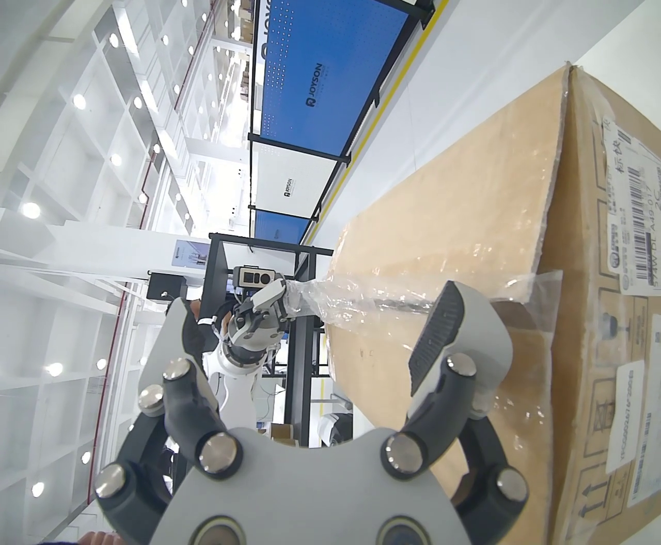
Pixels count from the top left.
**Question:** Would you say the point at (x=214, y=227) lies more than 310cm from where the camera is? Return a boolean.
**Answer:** True

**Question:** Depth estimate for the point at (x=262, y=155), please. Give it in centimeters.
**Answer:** 264.6cm.

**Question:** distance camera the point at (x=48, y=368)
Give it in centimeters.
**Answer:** 302.9cm.

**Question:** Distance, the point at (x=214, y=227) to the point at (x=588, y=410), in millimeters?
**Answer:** 5905mm.

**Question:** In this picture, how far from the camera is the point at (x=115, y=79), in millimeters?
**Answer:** 3614mm.

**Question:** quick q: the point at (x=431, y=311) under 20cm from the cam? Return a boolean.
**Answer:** True

